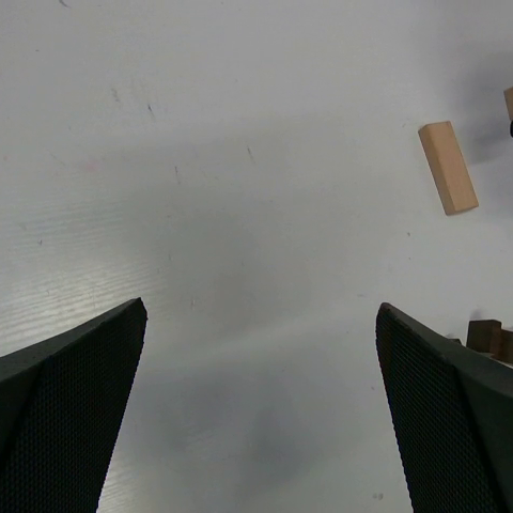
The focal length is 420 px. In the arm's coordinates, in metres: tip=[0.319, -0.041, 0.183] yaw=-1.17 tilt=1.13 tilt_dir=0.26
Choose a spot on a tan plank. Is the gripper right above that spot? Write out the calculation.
Tan plank: at (449, 168)
Spot straight below the gripper: (201, 334)
Offset right in the image ≈ 0.221 m
Offset up in the image ≈ 0.157 m
Image right, in the arm's axes = (cos(yaw), sin(yaw)) = (cos(-1.17), sin(-1.17)) = (0.390, -0.921)
Image up, in the arm's axes = (-sin(yaw), cos(yaw)) = (0.921, 0.390)
Move = offset right × image right + offset up × image up = 0.221 × (0.390, -0.921) + 0.157 × (0.921, 0.390) = (0.231, -0.142) m
Target = tip + move = (0.319, -0.041) + (0.231, -0.142) = (0.550, -0.183) m
Distance to move = √(0.231² + (-0.142)²) = 0.271 m
Lined up (within 0.02 m)? 0.271 ≥ 0.02, so no
